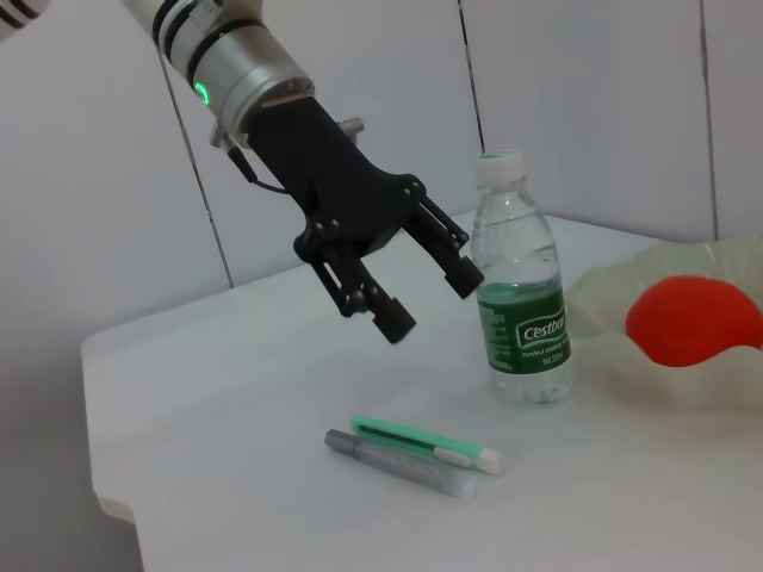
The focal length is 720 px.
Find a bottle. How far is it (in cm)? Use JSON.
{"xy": [521, 299], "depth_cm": 47.9}
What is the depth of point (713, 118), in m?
0.685
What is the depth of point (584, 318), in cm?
53.7
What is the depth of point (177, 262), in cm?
93.5
